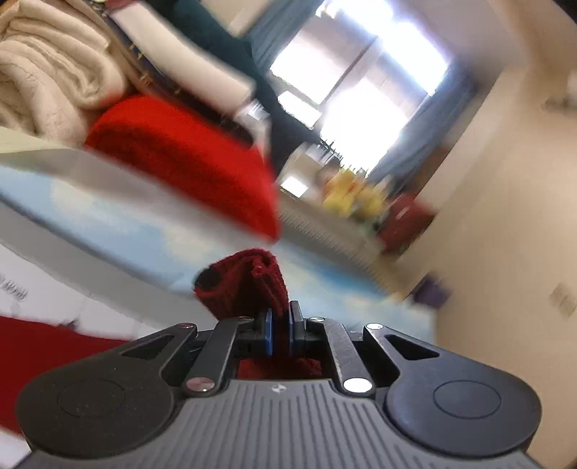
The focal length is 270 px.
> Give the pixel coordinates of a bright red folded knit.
x=188, y=152
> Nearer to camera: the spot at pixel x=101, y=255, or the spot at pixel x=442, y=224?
In this photo, of the spot at pixel x=101, y=255 and the spot at pixel x=442, y=224, the one closer to the camera is the spot at pixel x=101, y=255.
